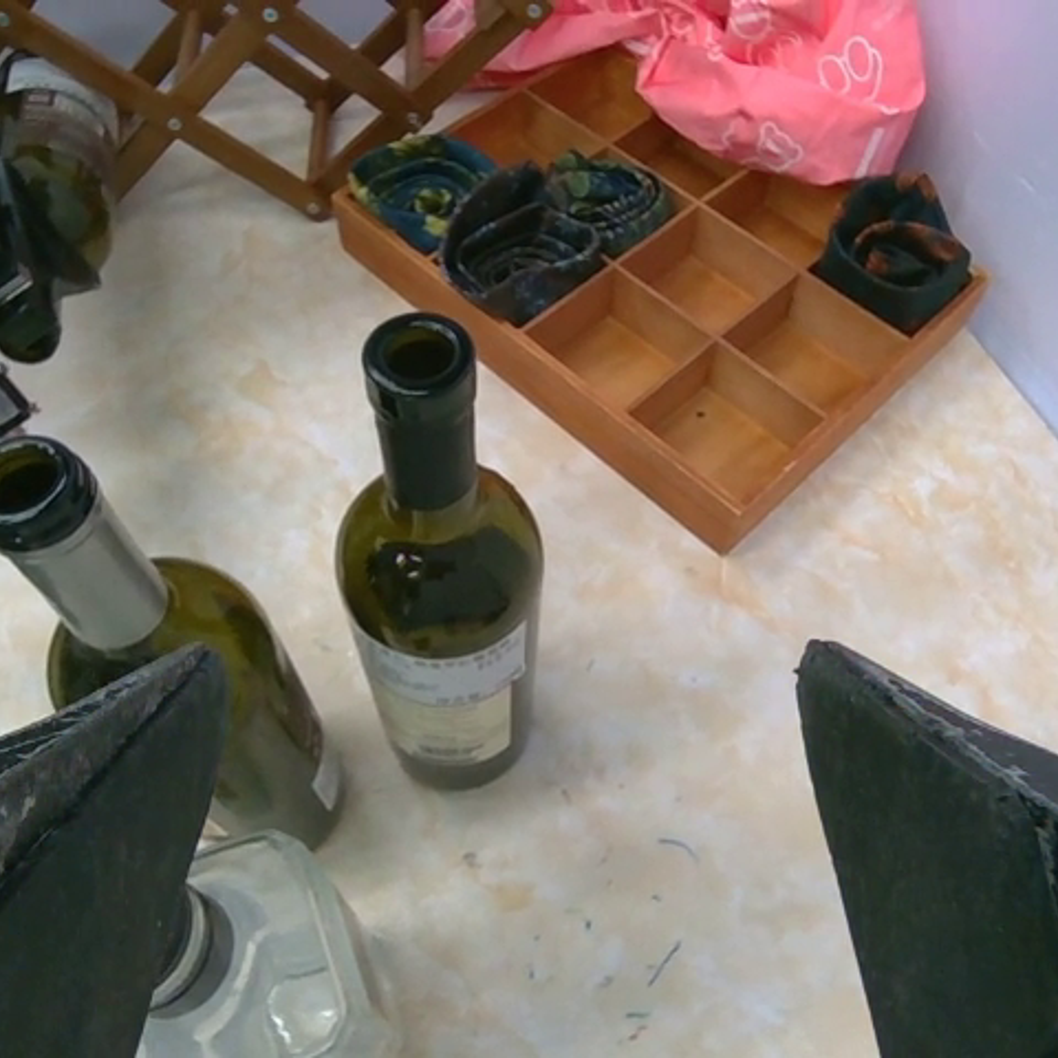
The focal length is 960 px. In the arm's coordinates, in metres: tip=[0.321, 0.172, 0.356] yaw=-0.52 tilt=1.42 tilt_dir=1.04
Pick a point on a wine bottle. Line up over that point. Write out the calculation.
Wine bottle: pixel (437, 538)
Where the gripper would land: (479, 967)
Error right in the image ~ -0.019 m
Error up in the image ~ 0.100 m
Image right, in the arm's axes = (cos(yaw), sin(yaw)) = (cos(-0.52), sin(-0.52)) = (0.868, -0.497)
Image up, in the arm's axes = (-sin(yaw), cos(yaw)) = (0.497, 0.868)
Move = error right * image right + error up * image up = -0.019 * (0.868, -0.497) + 0.100 * (0.497, 0.868) = (0.033, 0.096) m
Target = tip + move = (0.321, 0.172) + (0.033, 0.096) = (0.354, 0.268) m
Length of the move = sqrt(0.033**2 + 0.096**2) = 0.102 m
Already lined up (within 0.02 m)? 0.102 >= 0.02, so no
